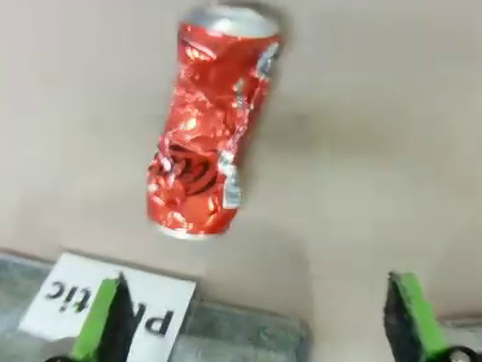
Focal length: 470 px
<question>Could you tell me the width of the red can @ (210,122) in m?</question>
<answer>0.048</answer>
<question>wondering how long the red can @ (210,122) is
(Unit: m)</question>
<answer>0.130</answer>
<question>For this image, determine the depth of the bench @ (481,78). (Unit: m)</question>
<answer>0.242</answer>
